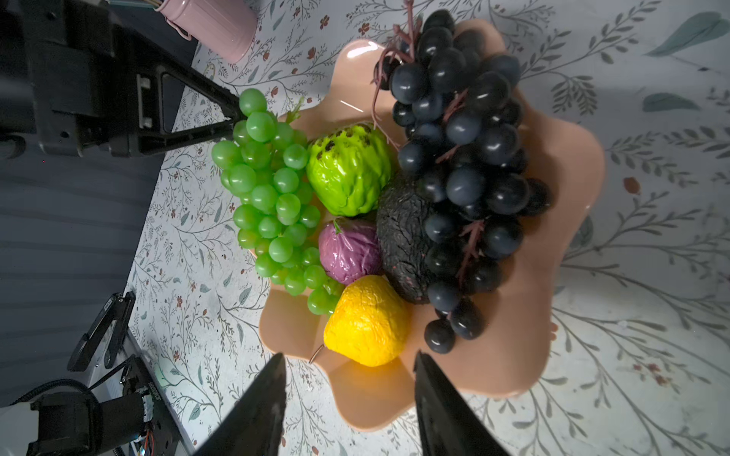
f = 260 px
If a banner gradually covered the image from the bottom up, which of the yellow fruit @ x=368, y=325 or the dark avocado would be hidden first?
The yellow fruit.

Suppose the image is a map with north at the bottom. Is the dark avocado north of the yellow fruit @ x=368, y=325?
No.

